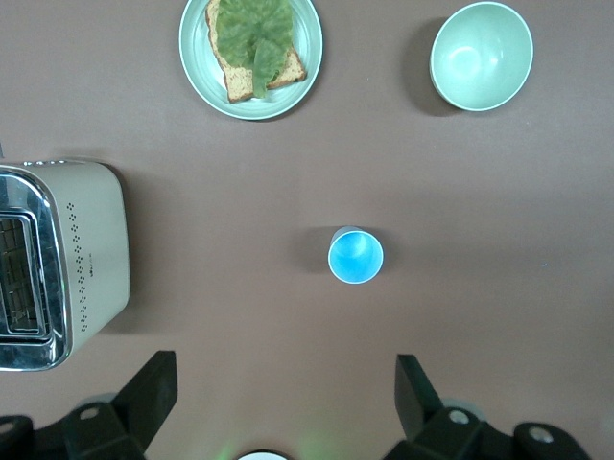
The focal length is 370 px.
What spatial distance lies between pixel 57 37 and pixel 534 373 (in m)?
0.939

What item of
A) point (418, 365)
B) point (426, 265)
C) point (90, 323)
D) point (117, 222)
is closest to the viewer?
point (418, 365)

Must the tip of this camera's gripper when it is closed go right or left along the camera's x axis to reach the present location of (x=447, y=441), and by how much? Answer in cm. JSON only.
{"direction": "right", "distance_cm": 4.6}

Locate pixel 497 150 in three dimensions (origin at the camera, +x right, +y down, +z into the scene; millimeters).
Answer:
(289, -128, 570)

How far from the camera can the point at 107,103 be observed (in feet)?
1.806

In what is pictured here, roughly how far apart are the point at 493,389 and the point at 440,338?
14.5 centimetres

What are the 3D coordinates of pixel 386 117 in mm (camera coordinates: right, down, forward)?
(114, -176, 558)

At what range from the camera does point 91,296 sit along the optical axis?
484 millimetres

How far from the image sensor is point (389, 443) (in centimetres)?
68.7

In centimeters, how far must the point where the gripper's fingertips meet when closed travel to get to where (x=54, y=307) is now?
40.0

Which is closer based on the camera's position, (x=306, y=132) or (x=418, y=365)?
(x=418, y=365)

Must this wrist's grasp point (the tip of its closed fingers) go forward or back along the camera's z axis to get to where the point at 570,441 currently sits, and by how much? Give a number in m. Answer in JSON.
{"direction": "back", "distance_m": 0.068}

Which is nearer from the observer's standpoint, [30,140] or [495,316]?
[30,140]

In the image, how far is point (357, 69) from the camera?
21.38 inches

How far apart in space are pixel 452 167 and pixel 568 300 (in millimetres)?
312

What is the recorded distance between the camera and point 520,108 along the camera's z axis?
0.556 metres

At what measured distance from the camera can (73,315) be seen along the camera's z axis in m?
0.450

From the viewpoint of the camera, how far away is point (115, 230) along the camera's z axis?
0.541m

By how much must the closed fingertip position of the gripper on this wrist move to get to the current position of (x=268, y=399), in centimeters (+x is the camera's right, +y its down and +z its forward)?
(-6.5, 23.4, 50.0)

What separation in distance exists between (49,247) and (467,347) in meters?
0.640

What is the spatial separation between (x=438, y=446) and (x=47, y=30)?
2.261ft

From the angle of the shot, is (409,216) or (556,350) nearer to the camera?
(409,216)

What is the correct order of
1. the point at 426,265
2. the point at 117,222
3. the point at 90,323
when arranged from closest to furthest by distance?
the point at 90,323 → the point at 117,222 → the point at 426,265

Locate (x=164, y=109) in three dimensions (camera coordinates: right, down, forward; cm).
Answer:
(-21.8, -18.6, 55.3)

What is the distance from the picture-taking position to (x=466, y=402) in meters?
0.669

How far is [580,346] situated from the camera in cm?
64.5

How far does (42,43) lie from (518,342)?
0.888 meters
